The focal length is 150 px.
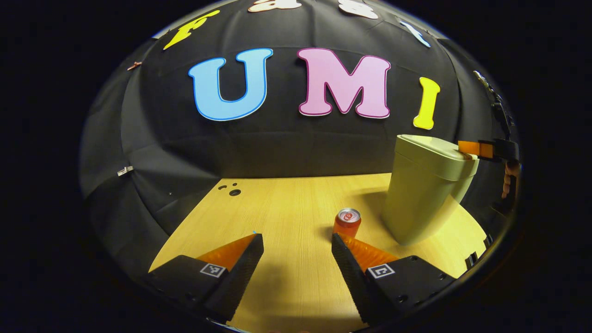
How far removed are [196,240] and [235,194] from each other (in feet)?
0.94

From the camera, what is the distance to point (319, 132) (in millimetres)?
534

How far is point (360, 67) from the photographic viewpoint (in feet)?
1.21

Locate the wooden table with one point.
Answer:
(286, 208)

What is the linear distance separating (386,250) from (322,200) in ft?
1.00

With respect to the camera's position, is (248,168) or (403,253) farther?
(248,168)

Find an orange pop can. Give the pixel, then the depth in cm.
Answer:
(348,222), 27.9 cm

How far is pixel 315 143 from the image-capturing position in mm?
561

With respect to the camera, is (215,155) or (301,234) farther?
(215,155)

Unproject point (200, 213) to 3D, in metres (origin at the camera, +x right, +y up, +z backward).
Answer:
(-0.352, -0.181, -0.449)

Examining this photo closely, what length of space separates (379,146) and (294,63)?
1.595 ft

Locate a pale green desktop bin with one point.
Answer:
(430, 199)

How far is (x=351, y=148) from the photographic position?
1.854ft

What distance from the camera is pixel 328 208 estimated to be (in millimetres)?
477

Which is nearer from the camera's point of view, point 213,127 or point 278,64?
point 278,64

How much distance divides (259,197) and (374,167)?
0.51m

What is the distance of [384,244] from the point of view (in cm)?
29.7

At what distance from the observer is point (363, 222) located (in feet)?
1.28

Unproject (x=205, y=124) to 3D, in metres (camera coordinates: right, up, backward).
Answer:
(-0.359, 0.212, -0.485)

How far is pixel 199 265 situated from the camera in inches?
2.49
